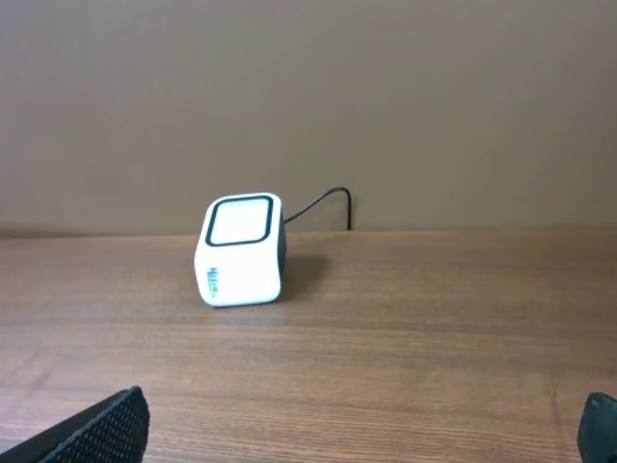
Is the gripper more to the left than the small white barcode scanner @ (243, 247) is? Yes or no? no
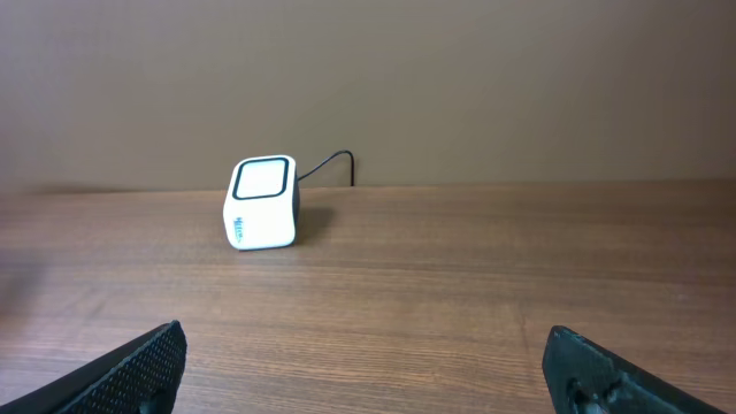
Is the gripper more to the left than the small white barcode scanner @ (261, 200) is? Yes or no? no
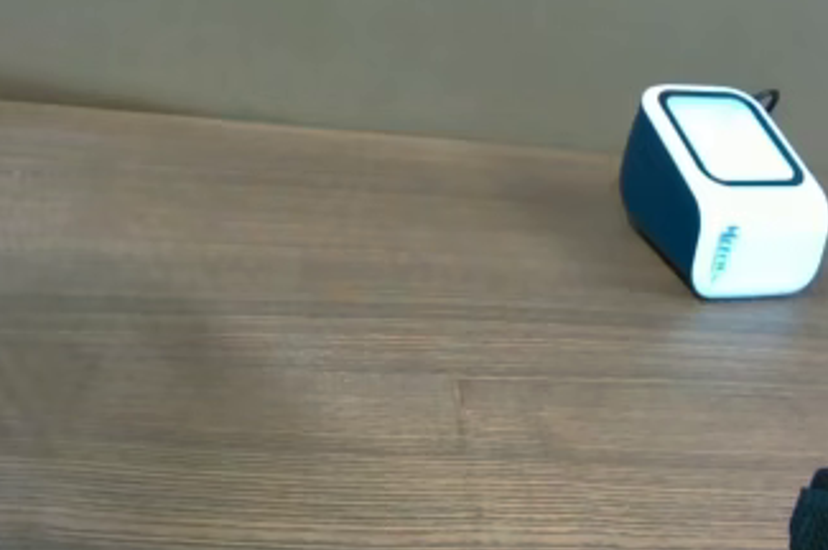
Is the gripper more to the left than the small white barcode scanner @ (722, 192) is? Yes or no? yes
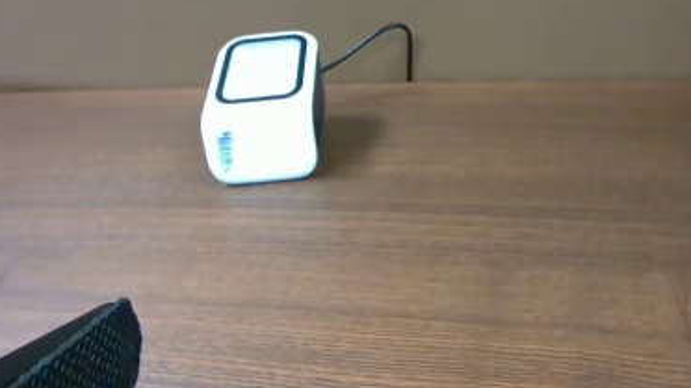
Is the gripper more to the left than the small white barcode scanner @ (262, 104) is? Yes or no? no
